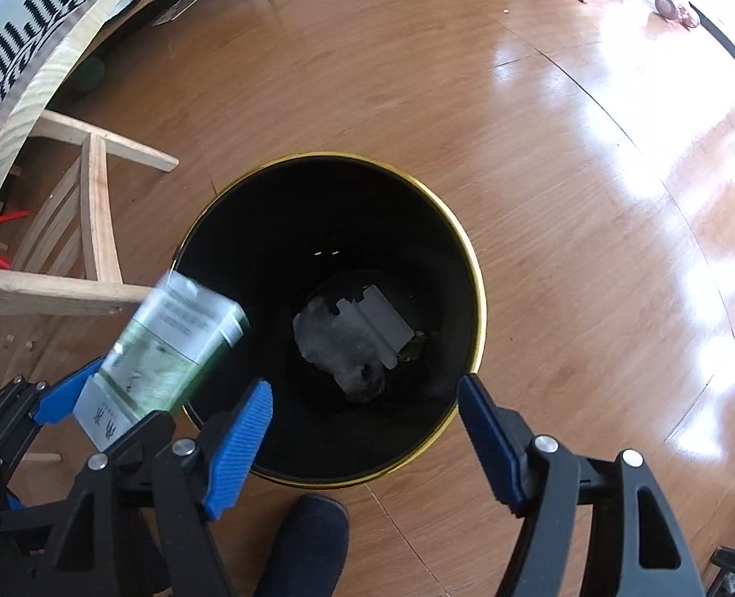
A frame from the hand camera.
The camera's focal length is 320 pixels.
Order the surface at x=285, y=504 and the surface at x=303, y=551 by distance to the camera: which is closest? the surface at x=303, y=551
The surface at x=303, y=551 is how far from the white scrap @ x=380, y=319? No need to be exact. Say it as you would aloud. thirty-three centimetres
Determine whether the white scrap @ x=380, y=319 is positioned at a distance of less than 100 centimetres from the camera. yep
Please compare the surface at x=556, y=58 and the surface at x=215, y=57 and say which is nearer to the camera. the surface at x=556, y=58
Is the surface at x=247, y=101 located more distant from the camera compared to the surface at x=464, y=145? yep
From the camera, how far is the surface at x=374, y=359? No need to be exact. Say it as you would aloud. forty centimetres
